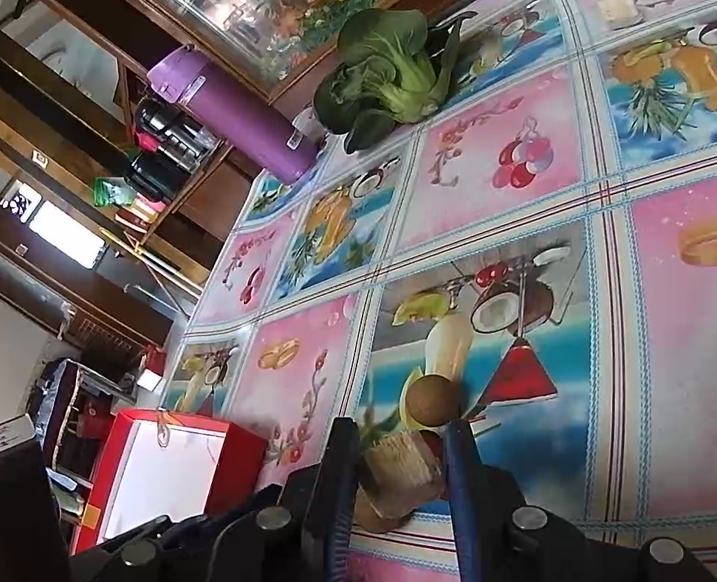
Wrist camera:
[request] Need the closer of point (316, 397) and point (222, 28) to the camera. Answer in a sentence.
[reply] Of point (222, 28) and point (316, 397), the one nearer the lens is point (316, 397).
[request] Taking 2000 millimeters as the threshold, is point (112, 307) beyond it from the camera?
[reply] yes
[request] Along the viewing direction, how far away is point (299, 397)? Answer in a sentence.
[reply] The z-distance from the camera to point (299, 397) is 273 millimeters.
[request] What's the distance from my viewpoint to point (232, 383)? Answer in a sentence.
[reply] By my estimate, point (232, 383) is 357 millimeters from the camera.
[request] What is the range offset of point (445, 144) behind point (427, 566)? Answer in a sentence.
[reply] Taking point (427, 566) as the reference, point (445, 144) is farther away by 165 millimeters.
